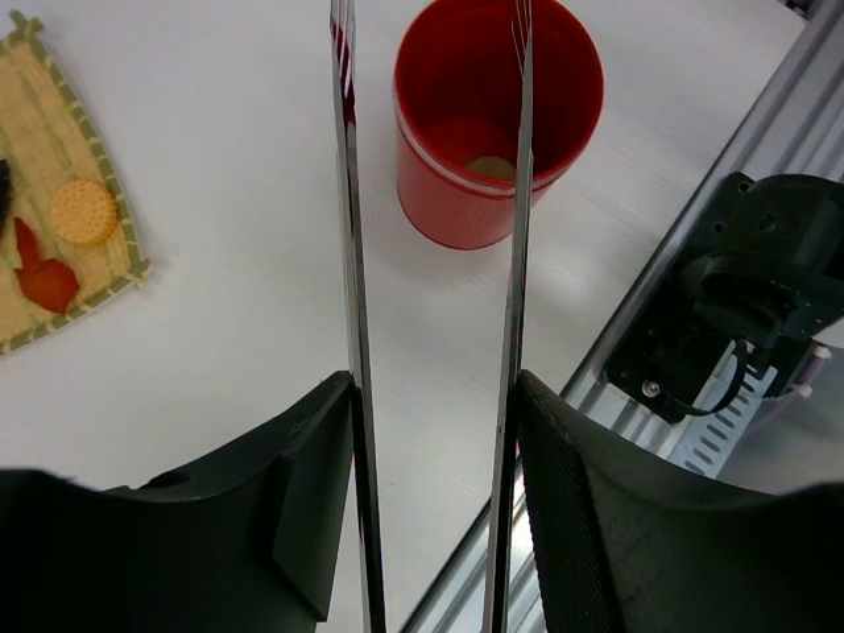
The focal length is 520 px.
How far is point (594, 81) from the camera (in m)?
0.26
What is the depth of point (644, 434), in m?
0.39
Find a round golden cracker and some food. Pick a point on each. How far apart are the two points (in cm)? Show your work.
Round golden cracker: at (83, 210), depth ~ 36.7 cm
Food: at (48, 282), depth ~ 36.0 cm
Offset in the image plane ~ 5.7 cm
Depth offset = 36.7 - 36.0 = 0.7 cm
Straight-line distance = sqrt(offset in the image plane**2 + depth offset**2) = sqrt(5.7**2 + 0.7**2) = 5.7 cm
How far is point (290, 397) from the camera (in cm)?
38.5
